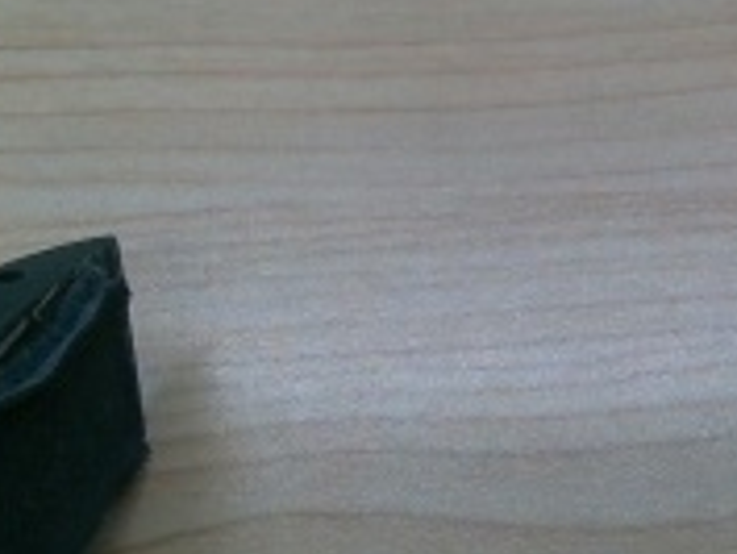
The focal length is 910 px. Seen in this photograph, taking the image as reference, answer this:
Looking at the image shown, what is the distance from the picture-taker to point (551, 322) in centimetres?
12.9

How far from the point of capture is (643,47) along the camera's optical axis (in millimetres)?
147

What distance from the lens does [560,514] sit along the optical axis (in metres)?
0.118

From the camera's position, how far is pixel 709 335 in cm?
12.5

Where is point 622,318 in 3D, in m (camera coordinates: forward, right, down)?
(0.128, 0.037, 0.006)

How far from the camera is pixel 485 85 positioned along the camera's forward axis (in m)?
0.148

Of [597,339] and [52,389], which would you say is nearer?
[52,389]

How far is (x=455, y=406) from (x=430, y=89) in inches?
2.13

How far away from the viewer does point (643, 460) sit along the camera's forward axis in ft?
0.391

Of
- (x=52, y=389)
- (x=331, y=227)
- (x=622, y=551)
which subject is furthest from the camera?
(x=331, y=227)

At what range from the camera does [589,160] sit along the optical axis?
0.459ft

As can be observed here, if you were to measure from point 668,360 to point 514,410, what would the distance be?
0.023 metres

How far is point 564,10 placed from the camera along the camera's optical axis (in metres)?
0.153

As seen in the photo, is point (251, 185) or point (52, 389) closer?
point (52, 389)

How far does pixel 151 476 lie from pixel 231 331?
34 mm

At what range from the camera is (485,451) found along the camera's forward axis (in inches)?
4.86

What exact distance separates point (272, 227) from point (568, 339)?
0.160ft

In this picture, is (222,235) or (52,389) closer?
(52,389)

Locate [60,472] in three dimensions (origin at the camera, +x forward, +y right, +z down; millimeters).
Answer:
(87, -28, 18)

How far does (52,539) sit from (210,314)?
56 mm

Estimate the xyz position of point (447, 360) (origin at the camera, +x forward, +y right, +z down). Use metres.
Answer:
(0.130, 0.012, 0.012)

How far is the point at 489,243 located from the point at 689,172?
0.034 m

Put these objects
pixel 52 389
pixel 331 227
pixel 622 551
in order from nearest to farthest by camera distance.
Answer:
pixel 52 389 < pixel 622 551 < pixel 331 227
